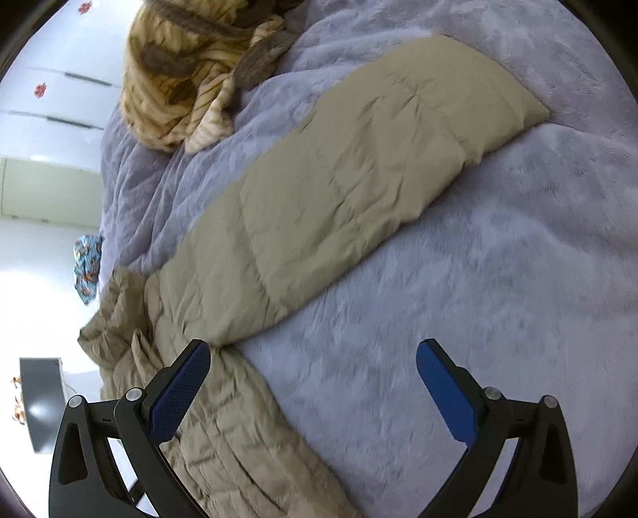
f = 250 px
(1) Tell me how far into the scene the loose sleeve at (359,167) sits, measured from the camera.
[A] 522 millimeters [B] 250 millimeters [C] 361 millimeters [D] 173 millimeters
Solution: D
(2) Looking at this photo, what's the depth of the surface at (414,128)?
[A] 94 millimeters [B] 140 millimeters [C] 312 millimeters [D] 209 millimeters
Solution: B
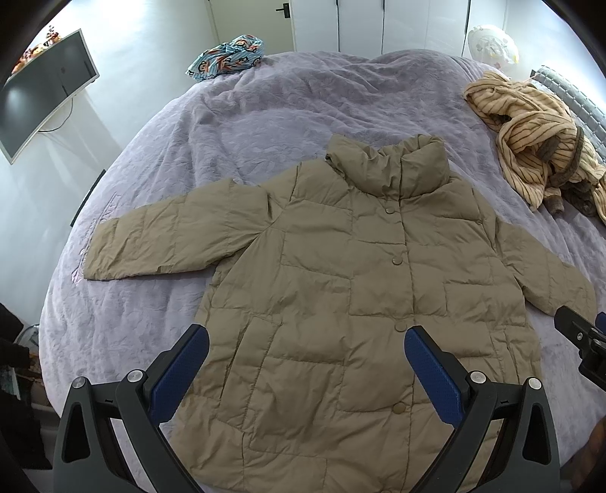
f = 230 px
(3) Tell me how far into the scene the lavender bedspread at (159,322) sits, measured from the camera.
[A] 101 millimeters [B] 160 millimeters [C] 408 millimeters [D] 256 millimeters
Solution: C
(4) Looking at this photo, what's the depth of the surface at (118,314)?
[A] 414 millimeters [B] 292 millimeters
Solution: A
